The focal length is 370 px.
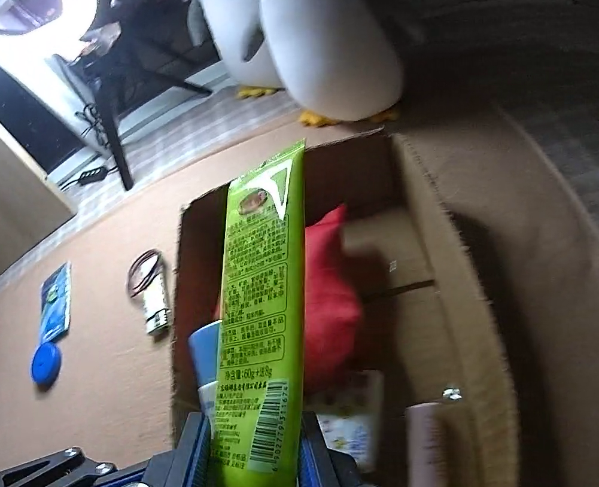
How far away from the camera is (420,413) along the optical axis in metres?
0.176

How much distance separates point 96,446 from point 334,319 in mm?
251

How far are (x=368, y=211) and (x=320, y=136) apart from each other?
12.1cm

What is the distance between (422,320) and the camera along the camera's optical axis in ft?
0.747

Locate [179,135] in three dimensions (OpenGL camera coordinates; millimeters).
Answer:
(-161, 158, -487)

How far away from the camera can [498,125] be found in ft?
1.001

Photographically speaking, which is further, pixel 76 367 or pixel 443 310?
pixel 76 367

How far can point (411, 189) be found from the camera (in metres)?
0.254

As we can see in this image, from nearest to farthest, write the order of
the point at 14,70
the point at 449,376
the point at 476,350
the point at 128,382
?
the point at 476,350, the point at 449,376, the point at 128,382, the point at 14,70

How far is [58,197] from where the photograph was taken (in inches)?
18.28

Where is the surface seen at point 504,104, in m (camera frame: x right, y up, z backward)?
(0.210, 0.153, -0.321)

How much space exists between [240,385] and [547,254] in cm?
23.4

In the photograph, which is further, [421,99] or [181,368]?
[421,99]

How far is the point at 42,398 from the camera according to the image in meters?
0.313

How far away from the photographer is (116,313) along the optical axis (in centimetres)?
33.4

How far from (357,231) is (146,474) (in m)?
0.233

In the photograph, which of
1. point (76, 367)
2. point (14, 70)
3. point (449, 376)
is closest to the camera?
point (449, 376)

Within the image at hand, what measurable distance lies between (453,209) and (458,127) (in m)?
0.102

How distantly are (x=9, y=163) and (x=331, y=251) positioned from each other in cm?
48.2

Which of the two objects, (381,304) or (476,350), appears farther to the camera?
(381,304)

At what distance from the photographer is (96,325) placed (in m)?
0.337

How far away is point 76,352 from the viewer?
32.8 centimetres

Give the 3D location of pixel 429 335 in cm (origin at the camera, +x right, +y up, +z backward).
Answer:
(8.4, -5.4, -22.1)
